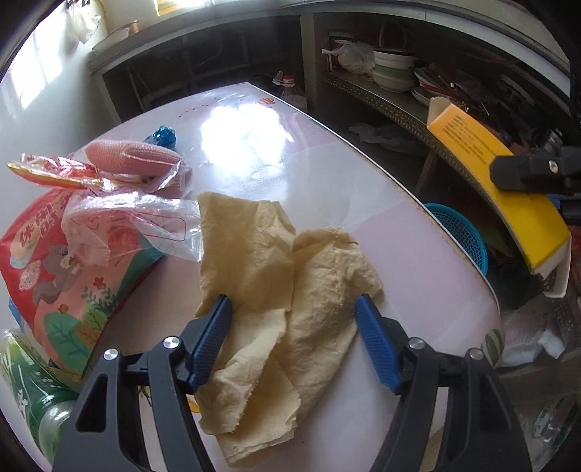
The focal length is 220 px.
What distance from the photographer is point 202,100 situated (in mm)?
348

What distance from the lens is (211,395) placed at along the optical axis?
0.07 metres

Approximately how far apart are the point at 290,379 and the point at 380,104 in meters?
0.77

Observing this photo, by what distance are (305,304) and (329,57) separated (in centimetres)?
101.6

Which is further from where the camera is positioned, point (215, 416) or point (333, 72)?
point (333, 72)

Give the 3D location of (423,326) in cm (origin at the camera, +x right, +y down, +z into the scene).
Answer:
(8.2, 5.1, 11.3)

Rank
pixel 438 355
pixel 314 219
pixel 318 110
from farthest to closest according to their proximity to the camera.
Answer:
pixel 318 110 → pixel 314 219 → pixel 438 355

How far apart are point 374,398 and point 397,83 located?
843 millimetres

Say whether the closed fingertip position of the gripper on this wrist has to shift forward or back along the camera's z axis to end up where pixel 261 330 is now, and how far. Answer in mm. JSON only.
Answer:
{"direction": "back", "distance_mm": 26}

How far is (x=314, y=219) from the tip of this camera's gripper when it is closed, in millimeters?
64

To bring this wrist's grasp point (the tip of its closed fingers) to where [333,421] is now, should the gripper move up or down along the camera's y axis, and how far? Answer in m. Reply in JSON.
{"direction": "down", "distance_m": 0.060}

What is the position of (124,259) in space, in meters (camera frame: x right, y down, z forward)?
(-0.103, 0.010, 0.112)

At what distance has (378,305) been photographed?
0.408ft

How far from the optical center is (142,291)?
0.14 meters

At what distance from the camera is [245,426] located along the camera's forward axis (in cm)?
7.8

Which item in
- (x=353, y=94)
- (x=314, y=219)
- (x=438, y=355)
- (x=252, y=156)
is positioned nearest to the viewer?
(x=438, y=355)

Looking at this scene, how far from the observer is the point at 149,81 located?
93.0 cm

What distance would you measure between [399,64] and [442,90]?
0.899 ft

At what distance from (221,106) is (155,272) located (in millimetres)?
298

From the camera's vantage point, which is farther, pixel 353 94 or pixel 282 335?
pixel 353 94

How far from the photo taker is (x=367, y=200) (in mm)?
171

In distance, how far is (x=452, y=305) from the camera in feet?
0.38

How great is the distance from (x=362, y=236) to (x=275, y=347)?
95 mm

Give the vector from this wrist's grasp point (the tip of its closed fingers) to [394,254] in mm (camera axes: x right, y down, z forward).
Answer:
(72, -27, 12)

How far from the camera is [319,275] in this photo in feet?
0.39

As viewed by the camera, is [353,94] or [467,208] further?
[353,94]

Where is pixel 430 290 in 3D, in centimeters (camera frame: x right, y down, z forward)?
(9.2, 3.1, 12.5)
